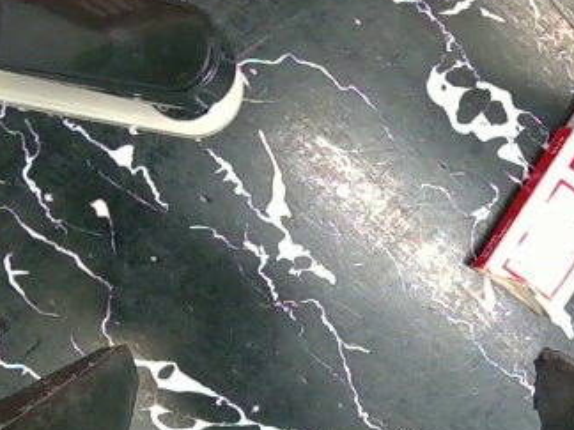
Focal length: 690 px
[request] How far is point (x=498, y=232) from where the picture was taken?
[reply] 27.3 cm
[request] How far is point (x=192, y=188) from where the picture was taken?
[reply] 26.2 cm
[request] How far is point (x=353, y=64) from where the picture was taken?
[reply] 26.8 cm
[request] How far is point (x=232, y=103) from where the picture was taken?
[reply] 25.8 cm
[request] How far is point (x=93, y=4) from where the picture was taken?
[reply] 20.2 cm
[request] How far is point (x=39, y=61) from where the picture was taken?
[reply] 20.2 cm
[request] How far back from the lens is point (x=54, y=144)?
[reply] 25.6 cm
